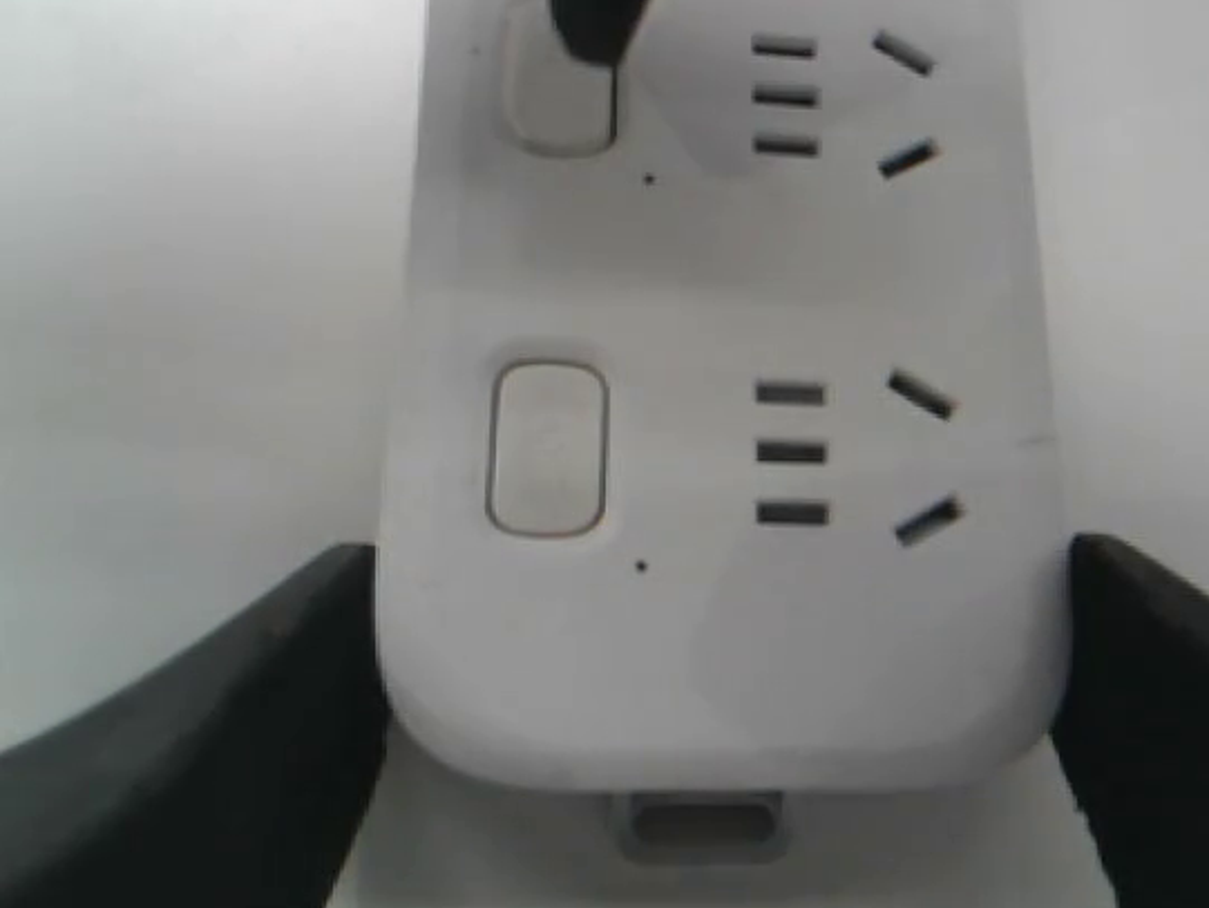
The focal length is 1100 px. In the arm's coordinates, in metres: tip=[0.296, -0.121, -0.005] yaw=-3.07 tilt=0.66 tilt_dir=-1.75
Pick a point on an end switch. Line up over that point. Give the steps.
End switch: pixel (548, 448)
Where the gripper would land: (726, 666)
Offset right in the picture ≈ -0.021 m
Offset up in the picture ≈ 0.020 m
Picture right, in the arm's axes = (cos(yaw), sin(yaw)) = (cos(-3.07), sin(-3.07)) = (-0.997, -0.072)
Picture up, in the arm's axes = (-sin(yaw), cos(yaw)) = (0.072, -0.997)
Move = offset right × picture right + offset up × picture up = -0.021 × (-0.997, -0.072) + 0.020 × (0.072, -0.997) = (0.022, -0.018) m
Goal = tip + move = (0.296, -0.121) + (0.022, -0.018) = (0.318, -0.139) m
Distance to move = √(0.022² + (-0.018)²) = 0.028 m
Already lined up (within 0.02 m)? 0.028 ≥ 0.02, so no
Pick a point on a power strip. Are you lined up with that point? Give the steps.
Power strip: pixel (716, 627)
Where the gripper would land: (726, 666)
Offset right in the picture ≈ -0.005 m
Offset up in the picture ≈ 0.002 m
Picture right, in the arm's axes = (cos(yaw), sin(yaw)) = (cos(-3.07), sin(-3.07)) = (-0.997, -0.072)
Picture up, in the arm's axes = (-sin(yaw), cos(yaw)) = (0.072, -0.997)
Move = offset right × picture right + offset up × picture up = -0.005 × (-0.997, -0.072) + 0.002 × (0.072, -0.997) = (0.005, -0.002) m
Goal = tip + move = (0.296, -0.121) + (0.005, -0.002) = (0.301, -0.123) m
Distance to move = √(0.005² + (-0.002)²) = 0.005 m
Lined up (within 0.02 m)? 0.005 < 0.02, so yes
